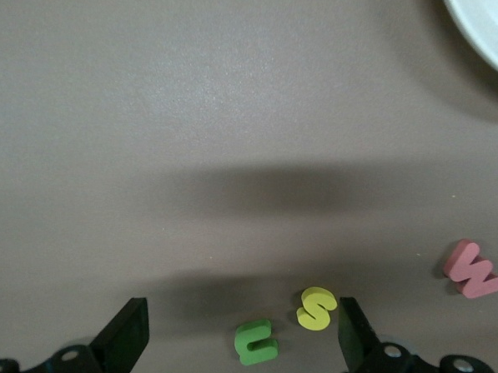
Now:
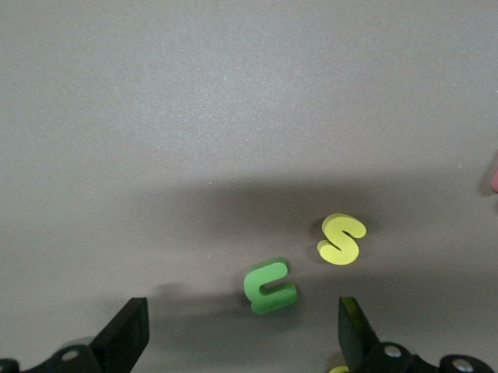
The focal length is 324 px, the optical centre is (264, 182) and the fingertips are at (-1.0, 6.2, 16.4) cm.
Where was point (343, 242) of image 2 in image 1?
[317, 313]
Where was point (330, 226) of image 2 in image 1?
[308, 299]
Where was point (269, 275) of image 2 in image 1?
[255, 335]
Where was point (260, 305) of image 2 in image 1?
[247, 358]
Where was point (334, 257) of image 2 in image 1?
[309, 324]
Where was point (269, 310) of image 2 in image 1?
[254, 363]
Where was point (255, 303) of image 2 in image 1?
[243, 356]
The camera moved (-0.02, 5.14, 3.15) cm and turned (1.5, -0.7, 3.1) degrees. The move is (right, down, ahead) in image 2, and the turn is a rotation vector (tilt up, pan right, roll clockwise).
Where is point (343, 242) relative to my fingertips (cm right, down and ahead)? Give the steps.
Match in image 1: (317, 313)
Lens distortion: small
With the camera's turn undone = (317, 313) rotated by (-1.5, 0.7, -3.1) degrees = (329, 320)
Shift in y = 320 − 242 = 78 px
Pixels from centre = 320 − 182 = 138 px
Depth = (focal length × move down − pixels from centre × move ahead) ÷ shift = (324 × 5.14 − 138 × 3.15) ÷ 78 = (1665.36 − 434.7) ÷ 78 = 1230.66 ÷ 78 = 15.8 cm
Right of the camera = (x − centre x) × depth ÷ focal length = (343 − 264) × 15.8 ÷ 324 = 3.9 cm
Down from the camera = (y − centre y) × depth ÷ focal length = (242 − 182) × 15.8 ÷ 324 = 2.9 cm
From the fingertips = (right, down, depth) − fingertips = (3.9, 2.9, 15.8) − (-1.0, 6.2, 16.4) = (4.9, -3.3, -0.6) cm
Between the fingers? no
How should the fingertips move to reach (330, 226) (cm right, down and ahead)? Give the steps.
Match in image 1: (308, 299)
Lens distortion: small
With the camera's turn undone = (308, 299) rotated by (-1.5, 0.7, -3.1) degrees = (319, 306)
Shift in y = 306 − 226 = 80 px
Pixels from centre = 306 − 182 = 124 px
Depth = (focal length × move down − pixels from centre × move ahead) ÷ shift = (324 × 5.14 − 124 × 3.15) ÷ 80 = (1665.36 − 390.6) ÷ 80 = 1274.76 ÷ 80 = 15.9 cm
Right of the camera = (x − centre x) × depth ÷ focal length = (330 − 264) × 15.9 ÷ 324 = 3.2 cm
Down from the camera = (y − centre y) × depth ÷ focal length = (226 − 182) × 15.9 ÷ 324 = 2.2 cm
From the fingertips = (right, down, depth) − fingertips = (3.2, 2.2, 15.9) − (-1.0, 6.2, 16.4) = (4.2, -4.0, -0.5) cm
Between the fingers? no
